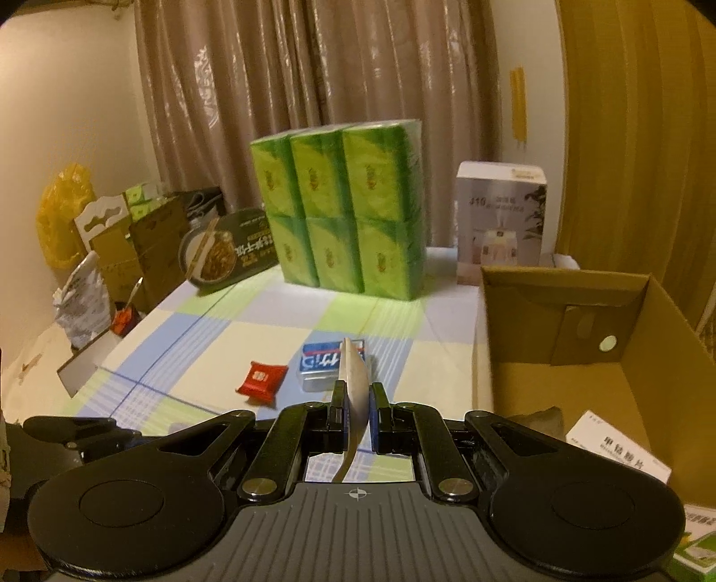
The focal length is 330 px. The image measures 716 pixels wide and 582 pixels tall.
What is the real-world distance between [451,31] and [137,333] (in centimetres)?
140.2

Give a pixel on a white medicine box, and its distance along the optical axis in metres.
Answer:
(618, 451), 0.214 metres

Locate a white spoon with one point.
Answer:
(354, 381)

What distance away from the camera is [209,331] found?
49.8 centimetres

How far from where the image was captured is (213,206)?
1.469 m

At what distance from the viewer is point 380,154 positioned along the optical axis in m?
0.387

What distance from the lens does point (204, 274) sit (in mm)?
578

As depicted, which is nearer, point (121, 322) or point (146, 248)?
point (121, 322)

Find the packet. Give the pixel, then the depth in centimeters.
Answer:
[262,383], 36.8 centimeters

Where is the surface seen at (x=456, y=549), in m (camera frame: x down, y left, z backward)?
(0.037, -0.015, -0.040)

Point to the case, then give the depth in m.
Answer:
(319,367), 0.367 m

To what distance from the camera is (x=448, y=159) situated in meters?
1.240

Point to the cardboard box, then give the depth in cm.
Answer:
(594, 358), 33.3 cm

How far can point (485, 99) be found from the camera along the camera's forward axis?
1067 mm

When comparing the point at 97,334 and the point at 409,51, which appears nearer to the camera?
the point at 97,334

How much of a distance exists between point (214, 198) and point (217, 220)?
41.55 inches

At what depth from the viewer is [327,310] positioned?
0.510 metres

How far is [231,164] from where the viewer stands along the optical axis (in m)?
1.495

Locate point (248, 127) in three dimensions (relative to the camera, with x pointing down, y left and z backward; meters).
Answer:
(-0.845, 0.501, -1.340)

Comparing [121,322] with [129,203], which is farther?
[129,203]

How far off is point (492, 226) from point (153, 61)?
2004 millimetres

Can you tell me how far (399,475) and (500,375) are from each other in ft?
0.546
